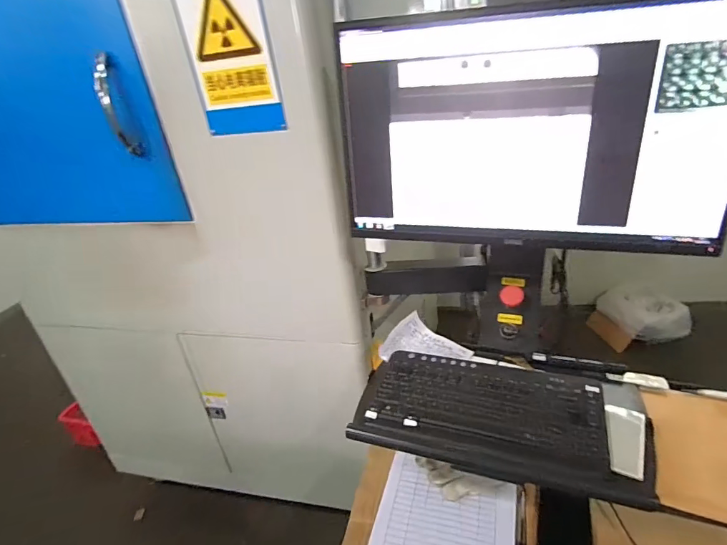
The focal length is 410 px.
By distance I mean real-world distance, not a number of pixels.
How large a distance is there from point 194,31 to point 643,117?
27.68 inches

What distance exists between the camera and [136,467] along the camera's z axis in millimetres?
1514

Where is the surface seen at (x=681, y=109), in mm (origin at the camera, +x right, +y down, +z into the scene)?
(398, -204, 494)

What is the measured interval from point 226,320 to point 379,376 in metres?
0.671

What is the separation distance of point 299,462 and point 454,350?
3.079 ft

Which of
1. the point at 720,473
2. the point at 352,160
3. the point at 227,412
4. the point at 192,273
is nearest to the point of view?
the point at 720,473

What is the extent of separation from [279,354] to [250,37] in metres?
0.910

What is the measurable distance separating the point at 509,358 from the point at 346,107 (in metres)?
0.477

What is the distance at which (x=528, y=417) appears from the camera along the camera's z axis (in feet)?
1.757

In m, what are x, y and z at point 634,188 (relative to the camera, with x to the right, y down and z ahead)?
(0.373, -0.115, 0.547)

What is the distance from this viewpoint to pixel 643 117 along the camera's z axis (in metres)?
0.512

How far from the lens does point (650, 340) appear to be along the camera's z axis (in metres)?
1.774

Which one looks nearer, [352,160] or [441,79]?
[441,79]

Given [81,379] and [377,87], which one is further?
[81,379]

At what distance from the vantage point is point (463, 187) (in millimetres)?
650

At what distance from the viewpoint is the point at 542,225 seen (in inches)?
24.56

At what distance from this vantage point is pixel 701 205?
524 millimetres

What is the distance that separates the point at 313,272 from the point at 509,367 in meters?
0.828

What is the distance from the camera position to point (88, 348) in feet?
4.292

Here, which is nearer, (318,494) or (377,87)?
(377,87)

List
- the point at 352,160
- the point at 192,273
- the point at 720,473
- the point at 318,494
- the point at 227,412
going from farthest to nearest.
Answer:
the point at 318,494, the point at 227,412, the point at 192,273, the point at 352,160, the point at 720,473

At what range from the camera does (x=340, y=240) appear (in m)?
0.857

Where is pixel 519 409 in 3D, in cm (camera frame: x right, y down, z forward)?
(21.3, 18.6, 54.8)
